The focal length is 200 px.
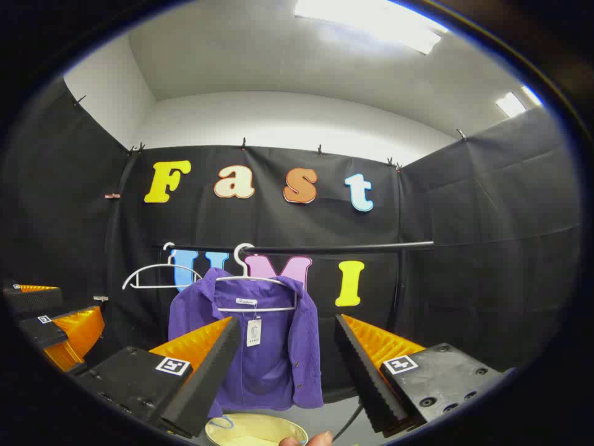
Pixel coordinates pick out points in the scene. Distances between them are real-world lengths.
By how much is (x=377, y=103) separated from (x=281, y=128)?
156.6 centimetres

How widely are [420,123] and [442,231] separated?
2458 millimetres

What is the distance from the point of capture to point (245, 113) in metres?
1.581

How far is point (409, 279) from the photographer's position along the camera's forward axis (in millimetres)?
1003

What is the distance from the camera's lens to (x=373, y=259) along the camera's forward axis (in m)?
1.060

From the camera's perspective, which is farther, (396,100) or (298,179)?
(396,100)

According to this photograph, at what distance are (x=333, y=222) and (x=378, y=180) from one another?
1.766ft

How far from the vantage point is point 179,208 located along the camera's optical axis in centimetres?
95.3

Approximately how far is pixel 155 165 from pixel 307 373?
1.393m

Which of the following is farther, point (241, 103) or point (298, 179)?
point (241, 103)

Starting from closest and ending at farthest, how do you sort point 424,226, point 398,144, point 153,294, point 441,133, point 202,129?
point 153,294, point 424,226, point 202,129, point 398,144, point 441,133

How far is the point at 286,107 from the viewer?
1.723 meters

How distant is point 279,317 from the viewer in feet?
1.465

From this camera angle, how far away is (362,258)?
3.451 feet

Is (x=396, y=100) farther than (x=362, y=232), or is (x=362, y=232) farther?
(x=396, y=100)

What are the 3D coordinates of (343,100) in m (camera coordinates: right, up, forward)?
(0.611, 1.747, 2.009)

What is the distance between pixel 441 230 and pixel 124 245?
182.6cm

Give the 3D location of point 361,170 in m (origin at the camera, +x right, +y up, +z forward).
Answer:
(0.459, 0.419, 1.307)

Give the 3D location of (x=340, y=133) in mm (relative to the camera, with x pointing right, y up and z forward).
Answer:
(426, 983, 1717)

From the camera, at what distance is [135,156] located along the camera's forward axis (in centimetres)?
91.5

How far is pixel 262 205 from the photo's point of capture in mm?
1061

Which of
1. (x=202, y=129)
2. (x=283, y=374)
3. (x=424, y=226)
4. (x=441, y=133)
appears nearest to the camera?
(x=283, y=374)

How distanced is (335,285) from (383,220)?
569mm
